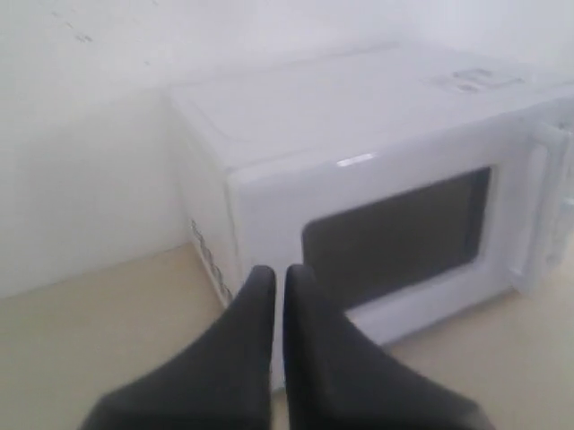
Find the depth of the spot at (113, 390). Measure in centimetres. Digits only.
50.1
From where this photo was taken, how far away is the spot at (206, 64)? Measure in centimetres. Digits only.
59.8
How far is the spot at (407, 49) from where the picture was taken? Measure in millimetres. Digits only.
677
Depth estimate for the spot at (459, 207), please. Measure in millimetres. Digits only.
463
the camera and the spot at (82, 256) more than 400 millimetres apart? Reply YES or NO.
YES
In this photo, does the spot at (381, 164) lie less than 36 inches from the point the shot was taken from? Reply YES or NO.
YES
